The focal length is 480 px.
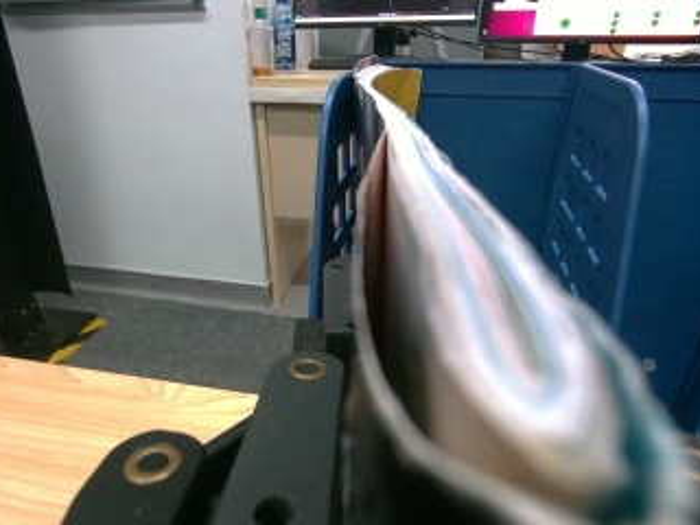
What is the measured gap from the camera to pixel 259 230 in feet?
4.927

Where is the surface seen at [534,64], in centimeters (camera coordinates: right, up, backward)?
(7.3, 7.9, -19.1)

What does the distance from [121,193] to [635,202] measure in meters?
1.631

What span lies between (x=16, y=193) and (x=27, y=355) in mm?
476

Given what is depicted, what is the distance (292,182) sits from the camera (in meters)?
1.419

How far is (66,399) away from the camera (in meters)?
0.402

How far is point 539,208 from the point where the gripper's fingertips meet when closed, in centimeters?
13.2

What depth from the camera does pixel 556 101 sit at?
19.5 centimetres

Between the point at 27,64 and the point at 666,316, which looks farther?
the point at 27,64

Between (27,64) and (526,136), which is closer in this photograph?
(526,136)

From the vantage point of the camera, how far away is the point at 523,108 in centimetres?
19.9

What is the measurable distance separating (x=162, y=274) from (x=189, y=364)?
17.05 inches

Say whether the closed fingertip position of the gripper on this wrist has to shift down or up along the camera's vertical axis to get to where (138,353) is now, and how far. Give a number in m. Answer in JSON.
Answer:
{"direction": "down", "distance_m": 0.264}

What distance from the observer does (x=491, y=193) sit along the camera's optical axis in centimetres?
21.6

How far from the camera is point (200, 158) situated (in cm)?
141.5

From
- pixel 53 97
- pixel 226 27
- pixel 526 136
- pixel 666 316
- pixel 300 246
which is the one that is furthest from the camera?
pixel 300 246

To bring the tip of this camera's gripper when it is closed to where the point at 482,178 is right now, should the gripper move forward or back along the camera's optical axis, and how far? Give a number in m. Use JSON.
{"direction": "forward", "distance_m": 0.102}

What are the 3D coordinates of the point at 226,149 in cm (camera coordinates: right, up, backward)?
(-36.7, 33.3, -139.1)

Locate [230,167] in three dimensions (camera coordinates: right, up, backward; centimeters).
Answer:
(-35.9, 28.5, -141.4)

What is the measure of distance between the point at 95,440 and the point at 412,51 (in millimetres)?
1723

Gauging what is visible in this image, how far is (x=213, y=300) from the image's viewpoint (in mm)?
1639

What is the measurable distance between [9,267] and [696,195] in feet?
5.281

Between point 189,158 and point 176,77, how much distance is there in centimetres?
23.2

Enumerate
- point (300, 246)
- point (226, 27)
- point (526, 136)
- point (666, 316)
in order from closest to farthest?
point (526, 136)
point (666, 316)
point (226, 27)
point (300, 246)

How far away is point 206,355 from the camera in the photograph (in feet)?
4.543

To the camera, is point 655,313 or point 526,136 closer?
point 526,136

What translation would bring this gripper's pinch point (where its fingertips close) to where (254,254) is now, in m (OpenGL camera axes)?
(-0.318, 0.032, -1.435)
